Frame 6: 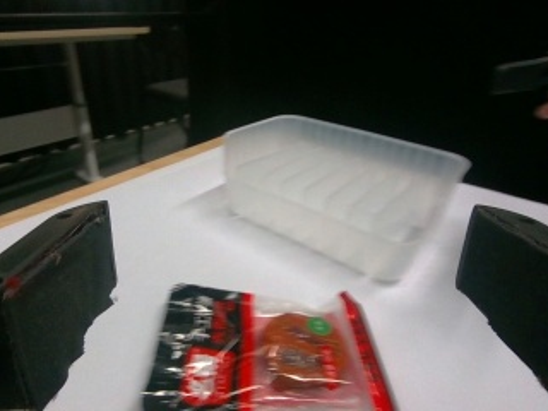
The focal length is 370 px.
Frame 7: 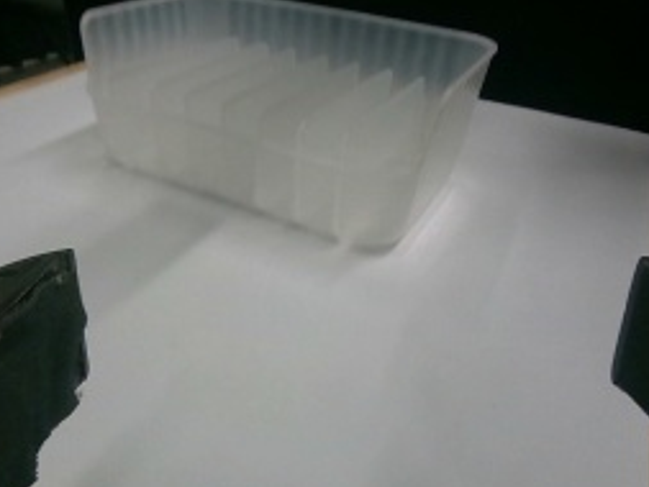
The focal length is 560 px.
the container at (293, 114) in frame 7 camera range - 30.9 centimeters
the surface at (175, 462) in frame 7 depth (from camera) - 19.3 centimeters
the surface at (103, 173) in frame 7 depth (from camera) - 36.4 centimeters
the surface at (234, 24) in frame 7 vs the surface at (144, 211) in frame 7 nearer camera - The surface at (144, 211) in frame 7
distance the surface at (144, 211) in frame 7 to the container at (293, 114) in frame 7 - 10.6 centimeters
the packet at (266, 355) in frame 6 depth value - 24.7 centimeters
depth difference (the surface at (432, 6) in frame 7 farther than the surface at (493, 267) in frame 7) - 37.4 centimeters
